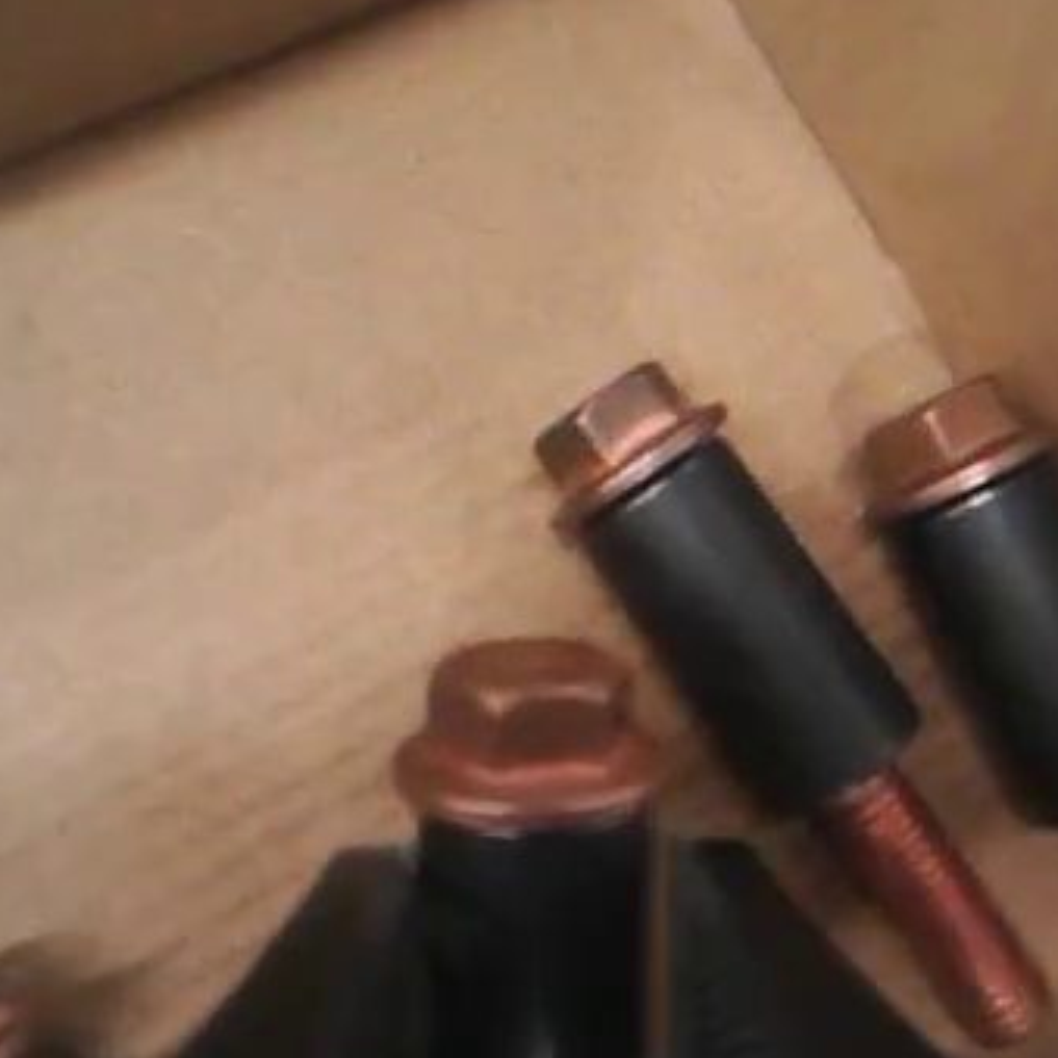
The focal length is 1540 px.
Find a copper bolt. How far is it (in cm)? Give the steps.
Position in the image: (884, 828)
Opposite edges: (854, 787), (1026, 1036)
Apparent size = √((1026 - 854)² + (1036 - 787)²) = 303 px
Actual size ≈ 3.0 cm
Depth = focal length · actual size / apparent size = 1540 · 3.0 / 303 = 15.2 cm
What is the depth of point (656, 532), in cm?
14.4
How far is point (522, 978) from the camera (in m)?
0.103
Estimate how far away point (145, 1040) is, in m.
0.145
